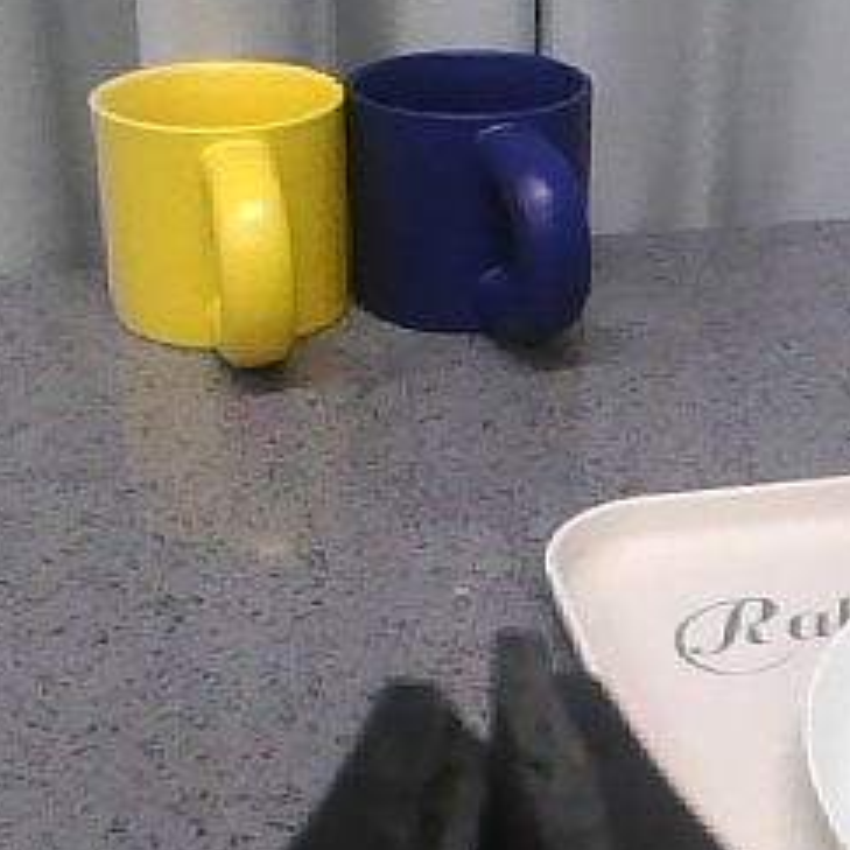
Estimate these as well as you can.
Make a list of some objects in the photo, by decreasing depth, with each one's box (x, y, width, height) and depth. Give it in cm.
dark blue mug: [346, 49, 245, 294]; 58.2 cm
yellow mug: [91, 59, 259, 308]; 55.1 cm

